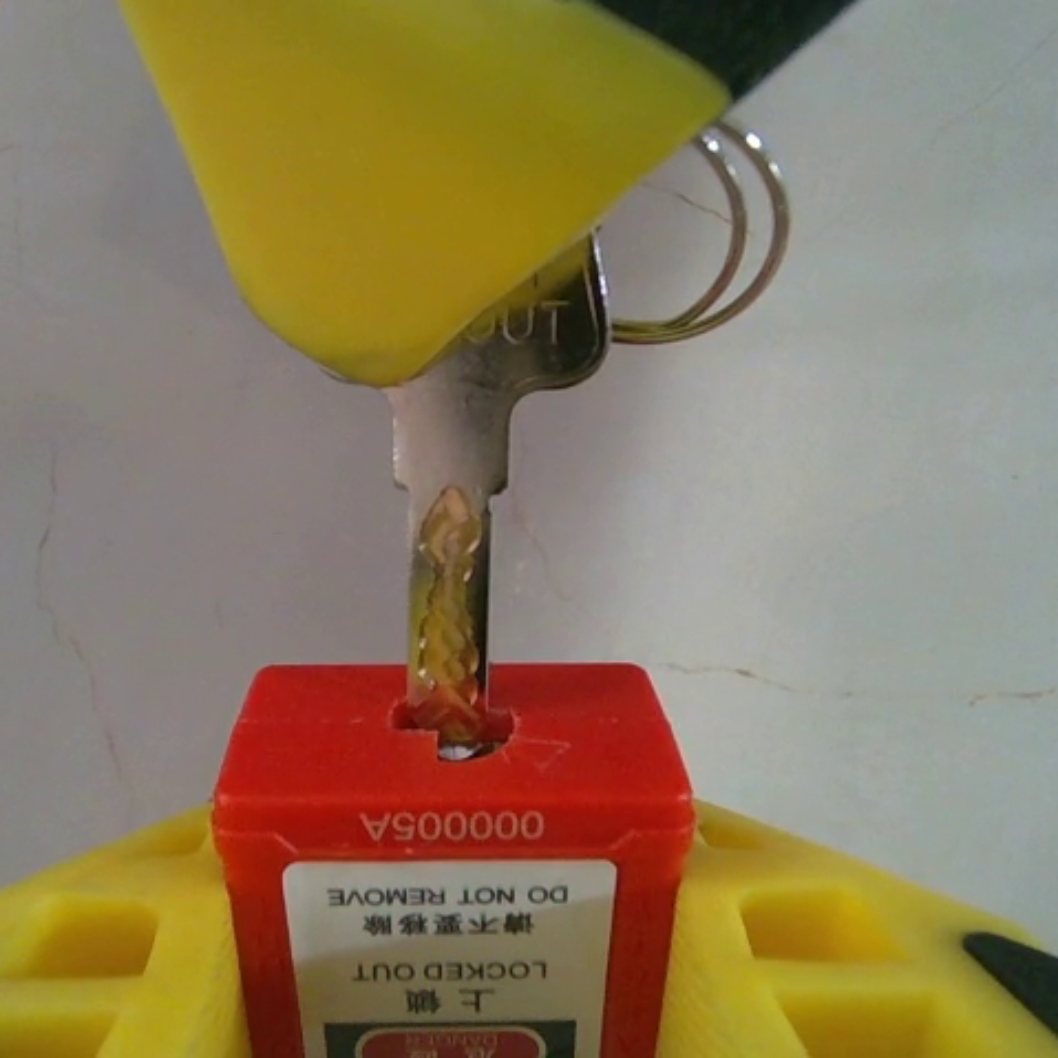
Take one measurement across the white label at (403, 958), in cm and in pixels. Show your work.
Real size ~ 2.6 cm
Edge pixels: (294, 958), (606, 958)
Size in pixels = 606 - 294 = 312 px
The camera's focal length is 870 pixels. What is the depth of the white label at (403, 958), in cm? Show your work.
Distance = focal length * real size / size in pixels = 870 * 2.6 / 312 = 7.2 cm
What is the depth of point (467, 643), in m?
0.07
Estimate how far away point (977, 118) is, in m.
0.22
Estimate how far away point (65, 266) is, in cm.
40.6
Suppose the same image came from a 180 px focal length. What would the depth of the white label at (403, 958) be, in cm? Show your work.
Distance = focal length * real size / size in pixels = 180 * 2.6 / 312 = 1.5 cm
